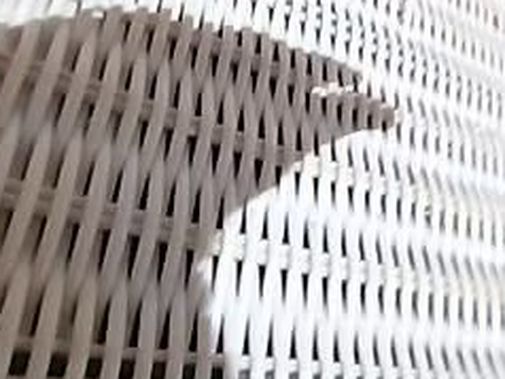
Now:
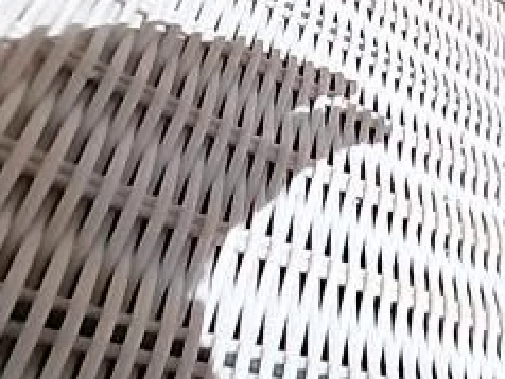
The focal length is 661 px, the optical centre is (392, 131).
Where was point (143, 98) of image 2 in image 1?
[209, 134]
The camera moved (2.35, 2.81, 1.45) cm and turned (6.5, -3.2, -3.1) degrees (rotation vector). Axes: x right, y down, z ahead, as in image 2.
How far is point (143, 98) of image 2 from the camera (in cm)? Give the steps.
In image 1: (209, 134)
Lens distortion: small
Corrected for the turn = (209, 134) rotated by (-6.5, 3.2, 3.1) degrees = (245, 200)
Parallax in x = 245 - 143 = 102 px
Pixels from centre = 245 - 392 = -147 px
Depth = (focal length * move right - pixels from centre * move ahead) / parallax = (661 * 2.35 - (-147) * 1.45) / 102 = (1553.35 - (-213.15)) / 102 = 1766.5 / 102 = 17.3 cm
